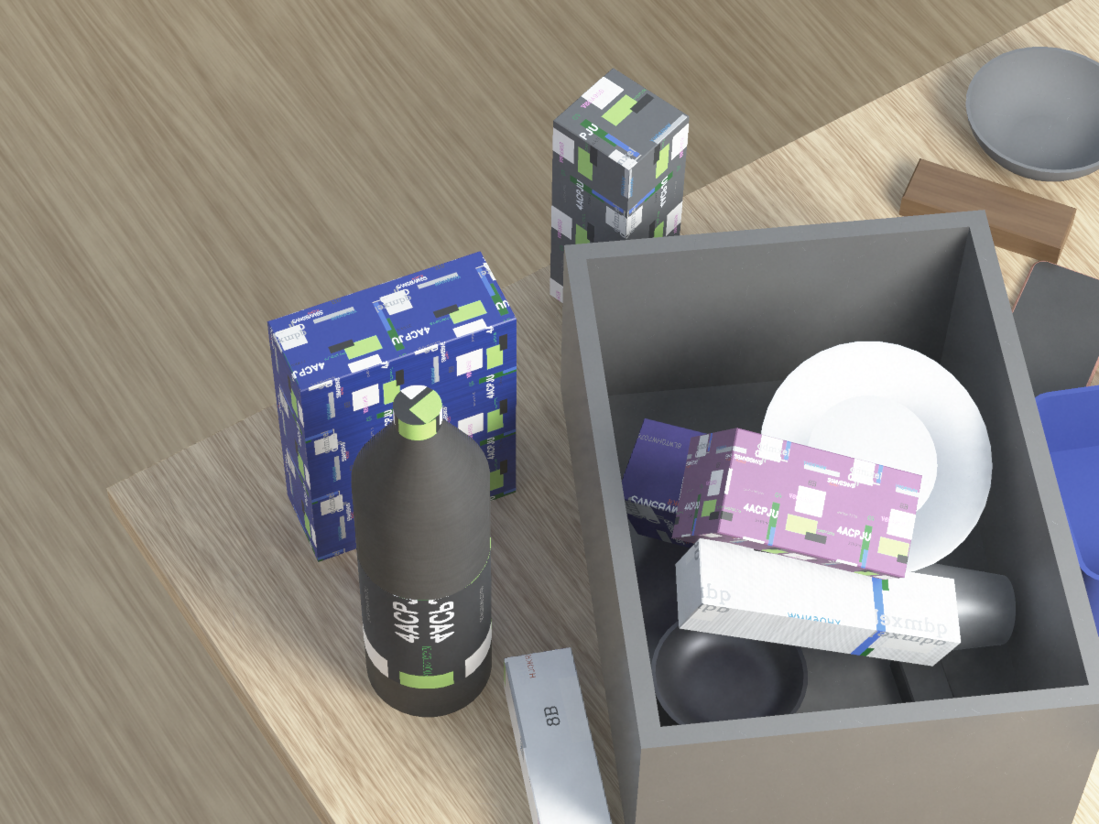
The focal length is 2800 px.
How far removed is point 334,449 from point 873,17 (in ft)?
5.82

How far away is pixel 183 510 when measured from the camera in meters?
2.03

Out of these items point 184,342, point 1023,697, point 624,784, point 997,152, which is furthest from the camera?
point 184,342

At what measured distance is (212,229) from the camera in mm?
3298

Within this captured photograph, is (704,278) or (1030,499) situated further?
(704,278)

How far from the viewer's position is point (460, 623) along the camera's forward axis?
6.051 ft

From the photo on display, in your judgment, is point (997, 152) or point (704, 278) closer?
point (704, 278)

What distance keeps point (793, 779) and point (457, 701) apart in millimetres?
262

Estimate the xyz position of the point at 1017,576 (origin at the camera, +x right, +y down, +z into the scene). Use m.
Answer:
(0.322, 0.113, 1.921)

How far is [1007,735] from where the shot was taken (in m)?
1.77

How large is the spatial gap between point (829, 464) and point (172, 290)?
5.213 feet

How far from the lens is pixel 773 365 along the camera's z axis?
208.2 centimetres

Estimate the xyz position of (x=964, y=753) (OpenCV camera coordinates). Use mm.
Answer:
(265, 218, 1786)

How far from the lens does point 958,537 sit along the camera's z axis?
6.208 ft

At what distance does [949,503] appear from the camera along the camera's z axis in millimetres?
1902

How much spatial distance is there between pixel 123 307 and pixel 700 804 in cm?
159.1

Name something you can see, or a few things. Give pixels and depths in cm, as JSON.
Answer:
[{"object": "bowl", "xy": [1038, 113], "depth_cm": 225.4}, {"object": "box", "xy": [375, 360], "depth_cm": 184.8}]

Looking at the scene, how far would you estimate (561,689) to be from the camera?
190.1 centimetres
